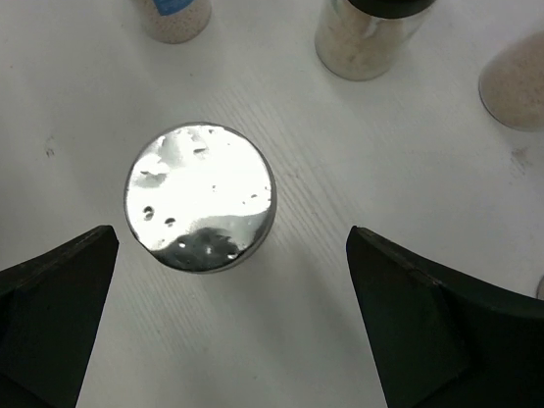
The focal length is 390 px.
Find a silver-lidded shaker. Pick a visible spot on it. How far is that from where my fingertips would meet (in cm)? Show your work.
Where the fingertips would meet: at (229, 234), depth ~ 14.9 cm
Silver-lidded shaker: at (200, 197), depth ~ 14.1 cm
Forward = object depth - fingertip depth = 14.1 - 14.9 = -0.8 cm
Right of the fingertips ~ -1.0 cm
Down from the fingertips ~ -1.4 cm
Straight-line distance = sqrt(forward**2 + right**2 + down**2) = sqrt((-0.8)**2 + (-1.0)**2 + (-1.4)**2) = 1.9 cm
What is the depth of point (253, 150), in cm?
14.3
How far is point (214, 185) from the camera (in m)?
0.141
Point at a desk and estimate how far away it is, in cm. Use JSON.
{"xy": [36, 64], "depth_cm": 31.9}
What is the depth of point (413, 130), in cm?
28.3
